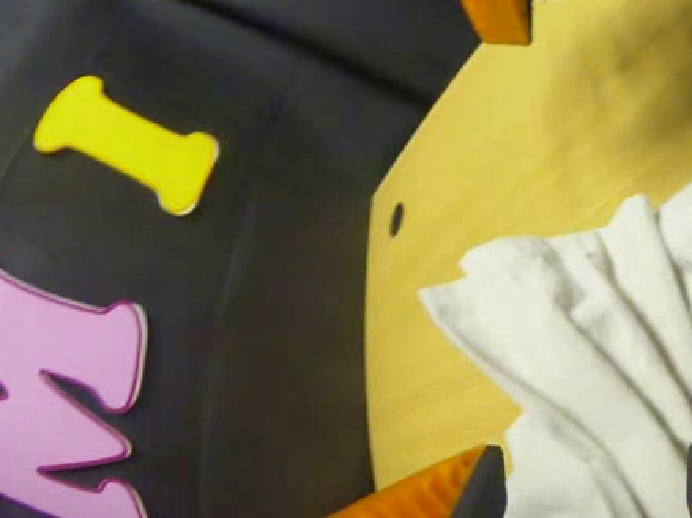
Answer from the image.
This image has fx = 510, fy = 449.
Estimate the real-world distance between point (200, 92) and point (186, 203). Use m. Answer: It comes to 0.191 m.
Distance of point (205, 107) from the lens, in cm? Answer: Looks like 71.9 cm.
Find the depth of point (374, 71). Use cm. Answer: Approximately 84.0 cm.
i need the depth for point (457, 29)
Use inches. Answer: Maybe 34.8 in.
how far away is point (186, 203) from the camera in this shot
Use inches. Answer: Roughly 27.0 in from the viewpoint.
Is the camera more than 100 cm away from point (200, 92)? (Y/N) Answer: N
